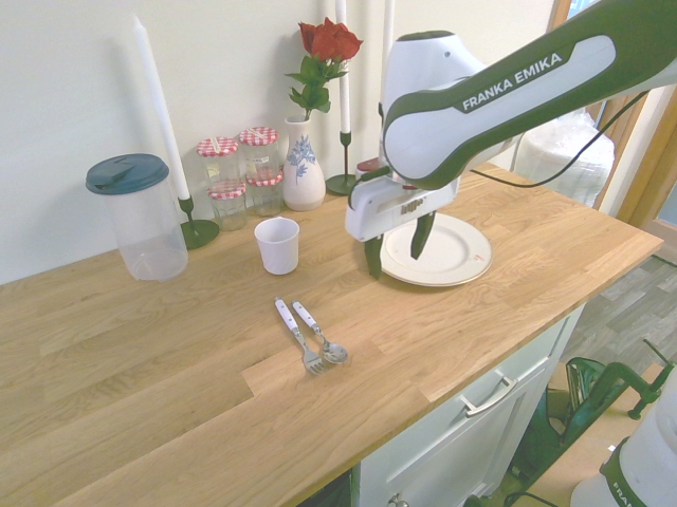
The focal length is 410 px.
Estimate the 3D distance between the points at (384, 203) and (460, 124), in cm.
20.8
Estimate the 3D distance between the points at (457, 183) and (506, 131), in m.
0.286
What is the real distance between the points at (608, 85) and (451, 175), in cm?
14.1
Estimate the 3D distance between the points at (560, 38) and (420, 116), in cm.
12.3
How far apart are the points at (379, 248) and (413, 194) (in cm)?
9.3
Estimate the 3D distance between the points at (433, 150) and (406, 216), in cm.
22.0
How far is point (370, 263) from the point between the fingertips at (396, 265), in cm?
5.8
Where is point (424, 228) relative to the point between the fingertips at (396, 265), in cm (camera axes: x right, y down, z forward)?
4.2, -6.0, -2.7
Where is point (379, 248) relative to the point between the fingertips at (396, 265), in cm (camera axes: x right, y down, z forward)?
-3.5, -2.7, -7.0
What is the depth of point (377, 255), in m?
0.622
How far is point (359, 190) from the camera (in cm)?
53.9
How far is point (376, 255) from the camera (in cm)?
62.1
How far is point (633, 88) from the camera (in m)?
0.302
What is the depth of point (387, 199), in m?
0.563
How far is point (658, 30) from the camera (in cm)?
26.7
